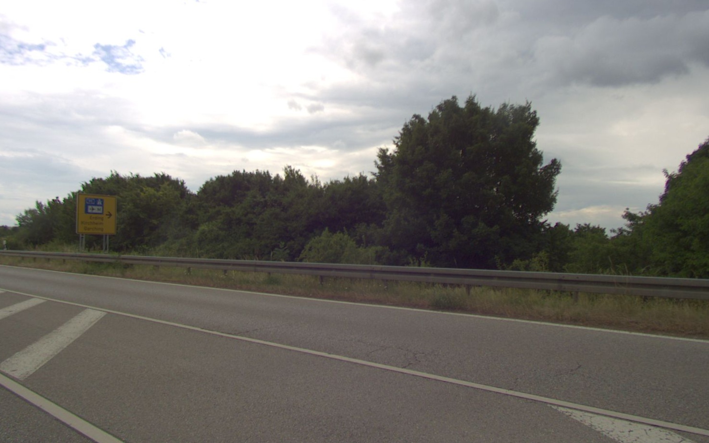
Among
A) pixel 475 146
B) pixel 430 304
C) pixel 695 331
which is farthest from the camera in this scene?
pixel 475 146

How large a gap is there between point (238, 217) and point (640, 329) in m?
24.6

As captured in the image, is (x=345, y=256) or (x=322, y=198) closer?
(x=345, y=256)

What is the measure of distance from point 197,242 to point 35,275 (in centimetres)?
1106

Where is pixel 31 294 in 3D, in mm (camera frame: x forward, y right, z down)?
(12323, -8727, 1917)

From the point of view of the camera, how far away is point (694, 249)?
1210 cm

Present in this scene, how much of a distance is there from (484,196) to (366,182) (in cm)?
864

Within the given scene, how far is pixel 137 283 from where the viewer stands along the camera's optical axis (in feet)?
50.4

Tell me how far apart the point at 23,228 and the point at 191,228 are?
23106mm

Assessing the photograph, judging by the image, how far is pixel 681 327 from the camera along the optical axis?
7.26 meters

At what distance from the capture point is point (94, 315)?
878cm

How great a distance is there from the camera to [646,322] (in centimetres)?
751

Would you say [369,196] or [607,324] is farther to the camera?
[369,196]

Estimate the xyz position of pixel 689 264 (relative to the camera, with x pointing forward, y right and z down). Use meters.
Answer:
(12.23, 8.02, 1.02)

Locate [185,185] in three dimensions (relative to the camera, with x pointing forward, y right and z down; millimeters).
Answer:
(43604, -15672, -3260)

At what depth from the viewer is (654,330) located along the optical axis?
736 centimetres

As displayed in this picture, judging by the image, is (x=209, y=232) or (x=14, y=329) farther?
(x=209, y=232)

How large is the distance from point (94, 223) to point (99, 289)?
12272mm

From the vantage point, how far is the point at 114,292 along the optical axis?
1259cm

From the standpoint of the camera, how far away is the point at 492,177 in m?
20.5

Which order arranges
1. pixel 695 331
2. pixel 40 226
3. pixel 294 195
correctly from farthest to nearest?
pixel 40 226, pixel 294 195, pixel 695 331

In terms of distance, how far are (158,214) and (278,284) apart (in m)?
26.1

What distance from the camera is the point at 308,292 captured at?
11.6 meters
